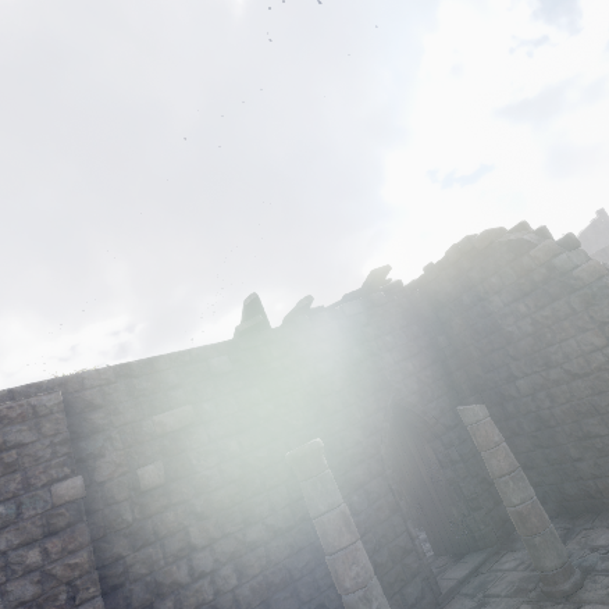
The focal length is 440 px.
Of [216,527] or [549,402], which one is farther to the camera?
[549,402]

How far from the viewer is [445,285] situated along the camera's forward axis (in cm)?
1188

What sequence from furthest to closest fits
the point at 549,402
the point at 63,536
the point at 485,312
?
the point at 485,312 > the point at 549,402 > the point at 63,536

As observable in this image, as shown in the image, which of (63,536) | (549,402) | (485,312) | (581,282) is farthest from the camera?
(485,312)

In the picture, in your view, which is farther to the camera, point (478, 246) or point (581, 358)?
point (478, 246)

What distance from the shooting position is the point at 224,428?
932 cm

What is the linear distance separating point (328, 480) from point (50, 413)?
4818mm

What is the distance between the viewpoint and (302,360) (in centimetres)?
1067

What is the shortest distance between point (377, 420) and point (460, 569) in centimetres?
377

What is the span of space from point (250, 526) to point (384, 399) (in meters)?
4.17

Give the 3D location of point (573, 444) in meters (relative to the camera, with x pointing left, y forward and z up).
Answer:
(-6.03, 9.40, -3.14)

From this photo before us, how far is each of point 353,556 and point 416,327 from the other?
7.29 metres

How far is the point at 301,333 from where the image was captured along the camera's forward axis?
11.0m

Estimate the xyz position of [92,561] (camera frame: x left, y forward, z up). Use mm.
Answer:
(3182, 7402, -3931)

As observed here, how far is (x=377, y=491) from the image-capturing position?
32.4 feet

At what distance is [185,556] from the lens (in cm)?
811

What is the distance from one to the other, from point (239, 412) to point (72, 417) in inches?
116

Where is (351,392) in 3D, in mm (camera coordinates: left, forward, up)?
(-1181, 10725, -2131)

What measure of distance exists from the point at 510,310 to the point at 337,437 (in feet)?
16.6

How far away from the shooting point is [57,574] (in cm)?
719

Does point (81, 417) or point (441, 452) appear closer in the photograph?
point (81, 417)

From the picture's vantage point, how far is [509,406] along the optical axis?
35.2 feet

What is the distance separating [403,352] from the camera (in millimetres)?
11799
